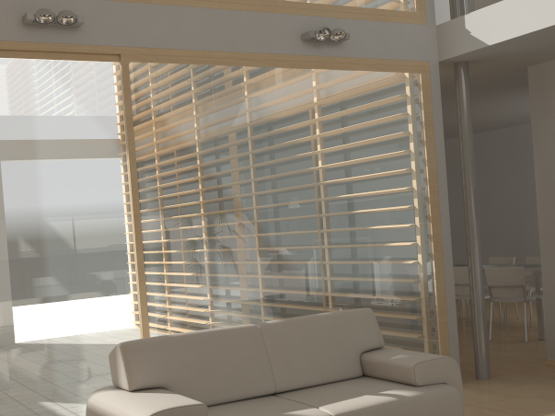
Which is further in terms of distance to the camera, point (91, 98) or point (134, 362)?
point (91, 98)

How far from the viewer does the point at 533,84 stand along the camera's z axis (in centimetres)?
742

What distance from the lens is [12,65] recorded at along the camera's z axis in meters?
5.13

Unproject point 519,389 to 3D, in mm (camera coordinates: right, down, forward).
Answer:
(1914, 1438, 6416)

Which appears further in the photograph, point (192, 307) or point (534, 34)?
point (534, 34)

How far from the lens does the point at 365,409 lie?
441 centimetres

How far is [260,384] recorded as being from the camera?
4.78m

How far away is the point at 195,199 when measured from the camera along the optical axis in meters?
5.68

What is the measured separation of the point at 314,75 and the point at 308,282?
1.56 metres

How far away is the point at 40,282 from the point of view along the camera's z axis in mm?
5127

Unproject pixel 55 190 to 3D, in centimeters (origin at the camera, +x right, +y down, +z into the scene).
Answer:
(-142, -11, 522)

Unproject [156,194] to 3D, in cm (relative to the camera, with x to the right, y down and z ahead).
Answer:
(-82, -9, 553)

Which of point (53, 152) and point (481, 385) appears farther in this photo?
point (481, 385)

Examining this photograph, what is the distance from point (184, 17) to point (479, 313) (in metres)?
3.43

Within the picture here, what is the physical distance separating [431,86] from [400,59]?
366 mm

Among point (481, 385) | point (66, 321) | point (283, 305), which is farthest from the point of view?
point (481, 385)

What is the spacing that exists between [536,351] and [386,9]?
3773 millimetres

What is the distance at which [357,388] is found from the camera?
482cm

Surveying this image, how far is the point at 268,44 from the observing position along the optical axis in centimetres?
605

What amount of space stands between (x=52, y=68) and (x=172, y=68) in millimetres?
827

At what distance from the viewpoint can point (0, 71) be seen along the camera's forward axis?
509 cm

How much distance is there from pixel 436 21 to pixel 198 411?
800cm

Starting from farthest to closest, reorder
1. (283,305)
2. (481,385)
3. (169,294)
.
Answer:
(481,385) > (283,305) > (169,294)
